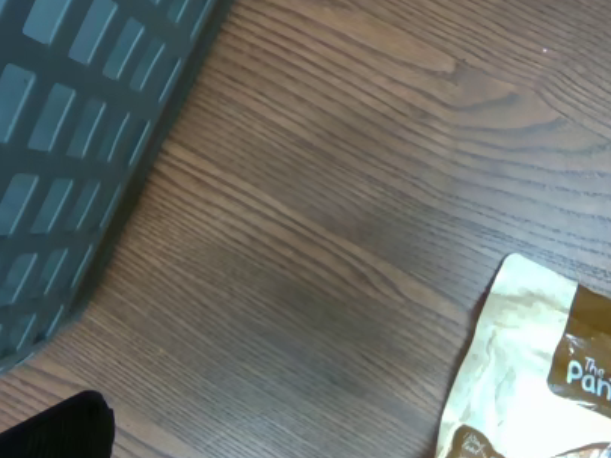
Guess how far the beige snack bag seen at x=589, y=396 is from the lens. I need it in millimetres. Just the number. 240
From the camera, how far is the surface at x=316, y=362 (millimetres)? Just the number. 294
i need the depth for the surface at x=130, y=258
I need it in millimetres. Just the number. 319
Could you tell me how far apart the beige snack bag seen at x=589, y=396 and the surface at x=130, y=258 really are (millimetres)? Just the number. 279
what is distance of the surface at x=239, y=425 to the camera
I need it in millimetres. Just the number. 304
Let me check the distance from the surface at x=346, y=103 to the surface at x=341, y=152. I need it in millimetres. Just the number. 30
